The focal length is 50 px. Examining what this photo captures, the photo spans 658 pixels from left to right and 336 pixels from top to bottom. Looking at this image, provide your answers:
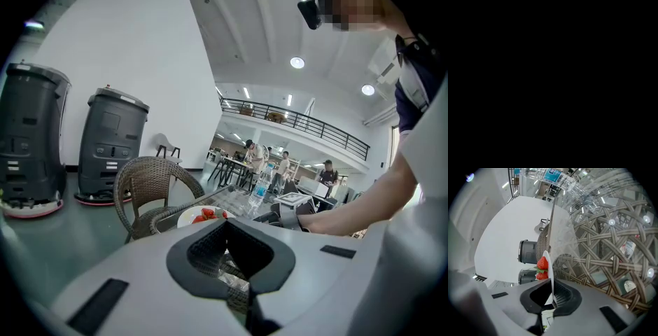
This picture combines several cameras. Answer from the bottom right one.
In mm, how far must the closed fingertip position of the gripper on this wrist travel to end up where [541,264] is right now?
41

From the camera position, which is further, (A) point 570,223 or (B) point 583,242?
(A) point 570,223

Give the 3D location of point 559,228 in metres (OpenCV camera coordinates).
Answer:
(0.021, -0.090, 0.168)

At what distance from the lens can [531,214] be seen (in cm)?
156.1

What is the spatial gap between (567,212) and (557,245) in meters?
0.114

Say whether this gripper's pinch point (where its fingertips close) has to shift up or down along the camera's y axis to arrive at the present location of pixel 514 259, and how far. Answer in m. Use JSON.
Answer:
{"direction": "down", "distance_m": 0.163}

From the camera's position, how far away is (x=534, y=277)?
110.7cm

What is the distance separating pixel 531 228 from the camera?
1615 millimetres

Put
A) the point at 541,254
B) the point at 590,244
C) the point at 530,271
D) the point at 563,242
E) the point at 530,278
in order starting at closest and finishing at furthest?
the point at 590,244 → the point at 563,242 → the point at 541,254 → the point at 530,278 → the point at 530,271

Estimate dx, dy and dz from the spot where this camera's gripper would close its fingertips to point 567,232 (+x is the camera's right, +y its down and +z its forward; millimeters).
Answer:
(47, -110, 19)

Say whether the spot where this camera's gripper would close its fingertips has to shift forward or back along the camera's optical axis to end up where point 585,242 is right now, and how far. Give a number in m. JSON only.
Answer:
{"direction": "back", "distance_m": 0.026}

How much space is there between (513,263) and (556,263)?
1.878 m

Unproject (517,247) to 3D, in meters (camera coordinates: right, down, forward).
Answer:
(-1.207, -0.217, 1.456)

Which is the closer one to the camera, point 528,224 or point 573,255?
point 573,255

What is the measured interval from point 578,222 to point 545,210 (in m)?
2.503

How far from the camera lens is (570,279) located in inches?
3.91

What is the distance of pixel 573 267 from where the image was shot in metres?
0.099

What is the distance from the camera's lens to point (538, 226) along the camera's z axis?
1590mm

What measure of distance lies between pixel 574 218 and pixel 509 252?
1971 mm

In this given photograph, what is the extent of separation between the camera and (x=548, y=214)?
185.2 centimetres

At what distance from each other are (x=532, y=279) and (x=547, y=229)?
113.4cm

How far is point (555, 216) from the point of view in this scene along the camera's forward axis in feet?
0.677

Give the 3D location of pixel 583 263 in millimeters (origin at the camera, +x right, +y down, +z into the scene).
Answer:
(53, 18, 80)

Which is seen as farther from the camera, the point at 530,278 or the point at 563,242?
the point at 530,278

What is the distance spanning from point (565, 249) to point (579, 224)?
6.9cm

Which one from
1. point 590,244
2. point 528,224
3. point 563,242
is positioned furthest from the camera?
point 528,224

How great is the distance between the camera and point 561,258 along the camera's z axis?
13.7 cm
